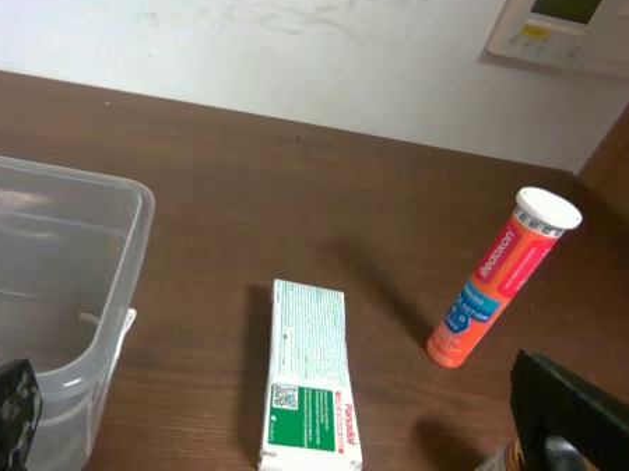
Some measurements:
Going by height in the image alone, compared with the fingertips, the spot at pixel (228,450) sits lower.
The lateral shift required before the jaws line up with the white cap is 16cm to the right.
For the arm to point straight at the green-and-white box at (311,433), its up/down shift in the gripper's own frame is 12cm down.
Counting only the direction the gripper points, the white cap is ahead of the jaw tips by 16cm.
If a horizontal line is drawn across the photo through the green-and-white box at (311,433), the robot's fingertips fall above it.
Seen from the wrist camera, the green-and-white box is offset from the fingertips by 3cm to the right.
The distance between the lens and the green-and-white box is 23cm.
